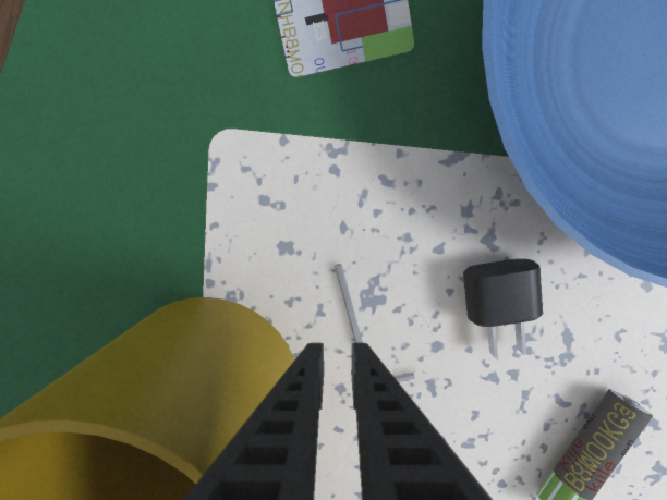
1. What's the z-distance of the hex key at (353, 317) from the camera?
About 6.9 inches
2. Please compute the straight-line distance between the hex key at (353, 317) and point (79, 145).
About 5.7 inches
3. Give me the range from the camera to the mug at (142, 403).
About 3.7 inches
4. In this picture, how far from the camera is the plug at (504, 297)?
About 6.2 inches
5. Which of the battery at (594, 453) or point (578, 208) is the shorter distance from the camera?
Point (578, 208)
6. From the camera's point of view, is point (378, 259) more than 5 inches away? Return a boolean.
True
